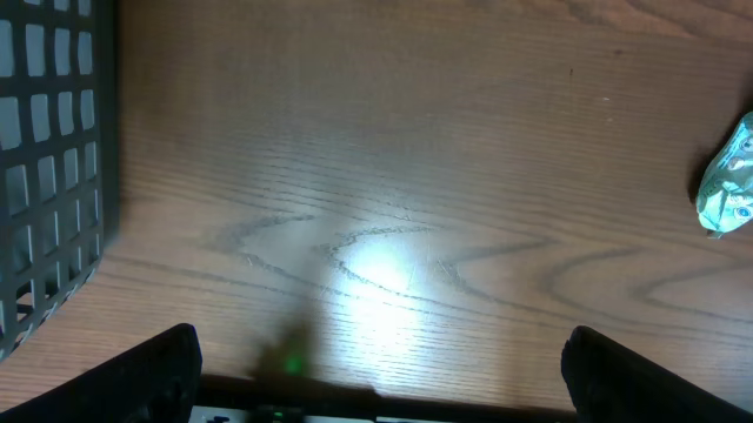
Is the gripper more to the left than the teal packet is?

yes

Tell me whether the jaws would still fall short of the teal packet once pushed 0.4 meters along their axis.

no

